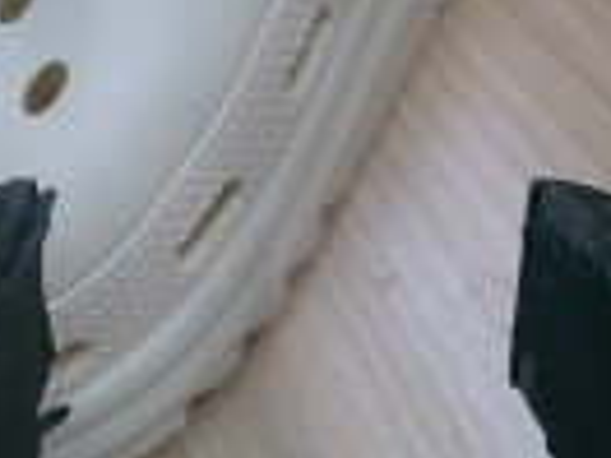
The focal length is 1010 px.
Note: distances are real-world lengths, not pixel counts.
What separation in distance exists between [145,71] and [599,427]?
0.314ft

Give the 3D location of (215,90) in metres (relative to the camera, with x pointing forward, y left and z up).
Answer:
(0.166, 0.015, 0.023)

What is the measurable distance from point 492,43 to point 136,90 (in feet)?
0.321

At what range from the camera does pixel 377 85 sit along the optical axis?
0.669 ft

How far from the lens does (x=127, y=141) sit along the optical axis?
0.158m

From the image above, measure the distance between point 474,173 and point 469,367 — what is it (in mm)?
42

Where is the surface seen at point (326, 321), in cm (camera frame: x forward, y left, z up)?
(19.9, -0.3, -1.8)

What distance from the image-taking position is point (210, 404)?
0.193m

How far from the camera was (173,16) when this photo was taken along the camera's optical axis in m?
0.161

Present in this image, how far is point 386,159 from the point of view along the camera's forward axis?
21.5 centimetres

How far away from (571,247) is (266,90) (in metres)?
0.090

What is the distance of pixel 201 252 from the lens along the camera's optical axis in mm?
175

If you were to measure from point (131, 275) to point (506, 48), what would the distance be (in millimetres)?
106

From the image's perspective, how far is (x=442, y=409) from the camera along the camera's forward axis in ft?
0.624

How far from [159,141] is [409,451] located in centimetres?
7.4

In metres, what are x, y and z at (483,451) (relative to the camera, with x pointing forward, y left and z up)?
(0.186, -0.031, -0.040)

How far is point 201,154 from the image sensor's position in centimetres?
16.7

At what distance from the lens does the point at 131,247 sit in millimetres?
162
